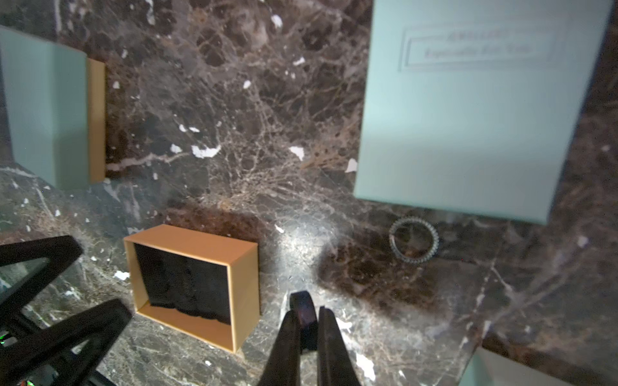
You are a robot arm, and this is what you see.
The small tan box at pixel (242, 301) length (mm)? Tell me briefly. 82 mm.
